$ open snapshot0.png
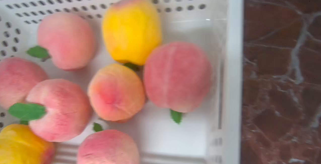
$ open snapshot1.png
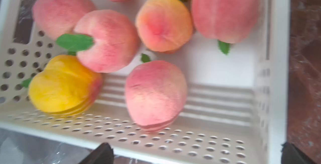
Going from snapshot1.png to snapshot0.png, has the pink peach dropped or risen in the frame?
dropped
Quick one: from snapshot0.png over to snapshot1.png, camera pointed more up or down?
down
